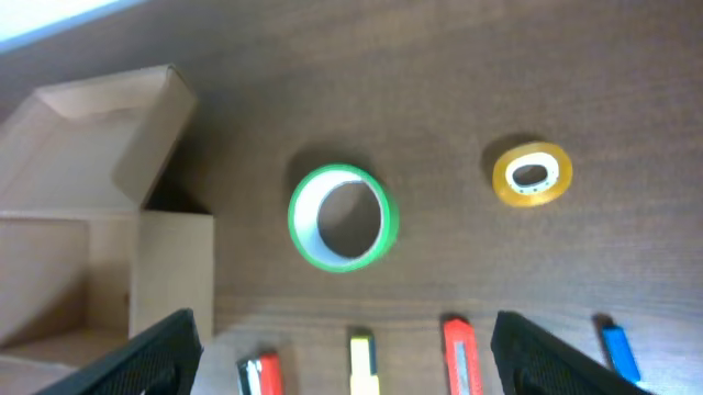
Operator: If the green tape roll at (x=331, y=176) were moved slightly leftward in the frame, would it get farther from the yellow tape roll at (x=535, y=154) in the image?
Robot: Yes.
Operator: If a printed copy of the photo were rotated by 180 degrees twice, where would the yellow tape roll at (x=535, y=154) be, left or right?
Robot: Right.
